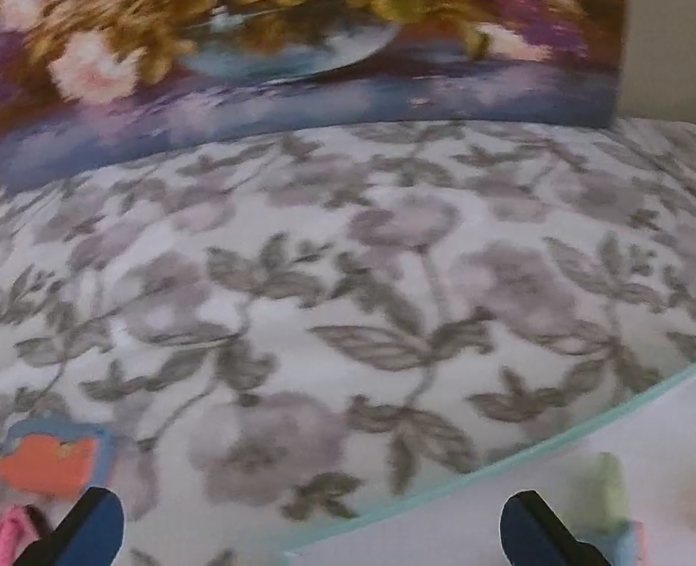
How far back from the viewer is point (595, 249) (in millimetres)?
267

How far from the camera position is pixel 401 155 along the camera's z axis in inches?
13.05

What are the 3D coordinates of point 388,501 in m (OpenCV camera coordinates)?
(0.020, 0.096, 0.185)

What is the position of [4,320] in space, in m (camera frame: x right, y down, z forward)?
(-0.255, 0.018, 0.269)

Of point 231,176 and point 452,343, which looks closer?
point 452,343

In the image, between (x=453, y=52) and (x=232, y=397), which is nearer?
(x=232, y=397)

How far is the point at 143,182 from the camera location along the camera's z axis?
0.343 meters

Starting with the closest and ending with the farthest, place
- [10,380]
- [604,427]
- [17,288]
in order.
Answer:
[604,427] → [10,380] → [17,288]

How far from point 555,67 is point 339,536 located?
372 millimetres

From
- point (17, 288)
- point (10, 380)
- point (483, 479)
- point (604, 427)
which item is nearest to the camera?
point (483, 479)

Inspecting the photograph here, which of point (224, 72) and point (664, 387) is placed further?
point (224, 72)

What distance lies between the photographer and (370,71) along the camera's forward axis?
1.088ft

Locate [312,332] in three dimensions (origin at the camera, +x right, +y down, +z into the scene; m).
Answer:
(-0.019, 0.026, 0.241)

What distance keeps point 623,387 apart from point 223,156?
1.064 feet

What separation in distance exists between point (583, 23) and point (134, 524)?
0.460 m

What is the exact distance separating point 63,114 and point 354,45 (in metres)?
0.255

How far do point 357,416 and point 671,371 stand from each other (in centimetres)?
18.5

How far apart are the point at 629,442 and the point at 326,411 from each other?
156 mm

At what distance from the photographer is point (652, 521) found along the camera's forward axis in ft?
0.527

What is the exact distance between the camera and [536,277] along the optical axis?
0.837 feet

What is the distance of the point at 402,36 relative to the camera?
0.312 metres

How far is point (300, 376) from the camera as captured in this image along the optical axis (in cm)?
22.5

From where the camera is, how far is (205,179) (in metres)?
0.333
